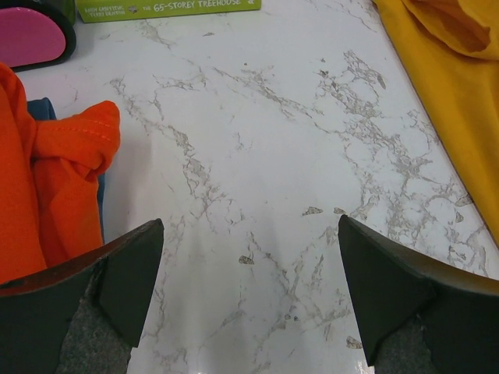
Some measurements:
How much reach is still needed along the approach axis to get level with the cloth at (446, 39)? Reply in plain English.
The cloth at (446, 39) lies ahead of the gripper tips, along the gripper axis, by 0.233 meters.

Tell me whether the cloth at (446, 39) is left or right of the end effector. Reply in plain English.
With respect to the fingers, the cloth at (446, 39) is located on the right.

